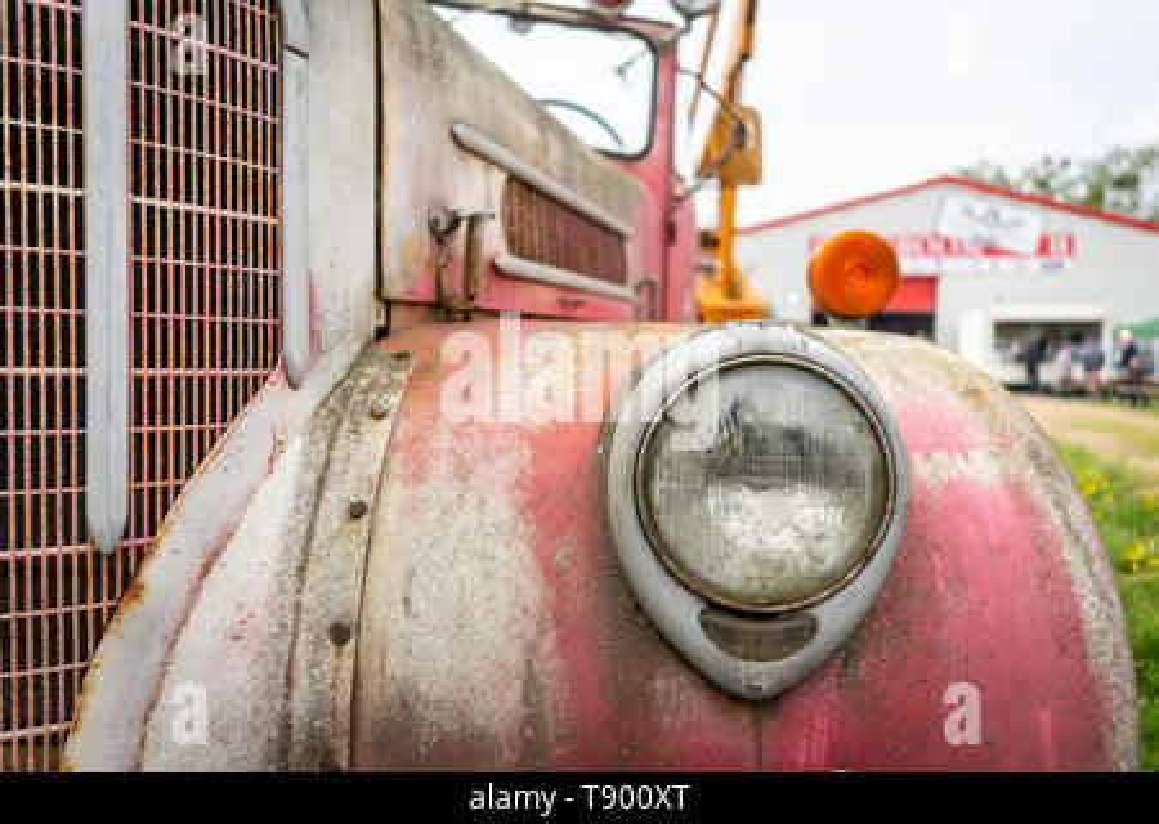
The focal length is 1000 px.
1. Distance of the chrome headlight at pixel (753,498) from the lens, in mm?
About 660 mm.
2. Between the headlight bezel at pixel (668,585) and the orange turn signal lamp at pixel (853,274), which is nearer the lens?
Closer: the headlight bezel
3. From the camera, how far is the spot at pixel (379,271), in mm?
Roughly 898 mm from the viewpoint.
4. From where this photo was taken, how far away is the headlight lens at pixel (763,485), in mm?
Roughly 661 mm.
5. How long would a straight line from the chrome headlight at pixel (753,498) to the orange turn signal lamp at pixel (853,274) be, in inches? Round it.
Roughly 15 in.
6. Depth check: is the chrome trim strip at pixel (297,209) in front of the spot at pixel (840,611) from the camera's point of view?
No
